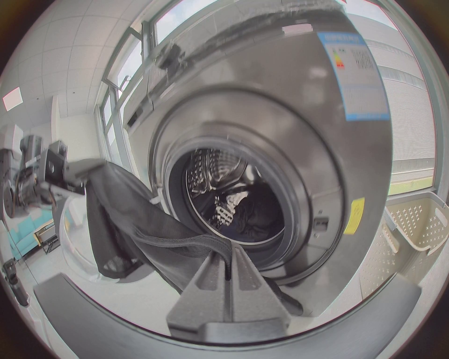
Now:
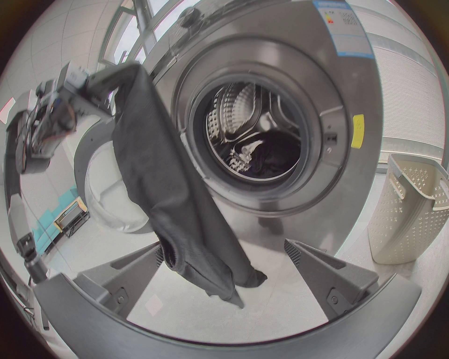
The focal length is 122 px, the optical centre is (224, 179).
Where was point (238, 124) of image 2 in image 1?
[223, 173]
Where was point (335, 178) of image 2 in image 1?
[322, 260]
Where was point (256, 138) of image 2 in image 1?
[242, 189]
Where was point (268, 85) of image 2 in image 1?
[249, 158]
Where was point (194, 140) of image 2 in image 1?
[169, 198]
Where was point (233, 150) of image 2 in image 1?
[218, 198]
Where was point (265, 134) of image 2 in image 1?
[251, 186]
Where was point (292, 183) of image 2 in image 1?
[273, 260]
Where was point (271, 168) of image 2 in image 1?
[254, 229]
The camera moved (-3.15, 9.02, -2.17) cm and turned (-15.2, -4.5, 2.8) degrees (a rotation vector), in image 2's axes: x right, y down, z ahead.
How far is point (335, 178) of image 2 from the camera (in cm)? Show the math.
Match in image 1: (322, 260)
Lens distortion: too large to triangulate
Estimated depth ≈ 18.9 cm
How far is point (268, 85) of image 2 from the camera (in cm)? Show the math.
Match in image 1: (249, 158)
Lens distortion: too large to triangulate
Estimated depth ≈ 17.1 cm
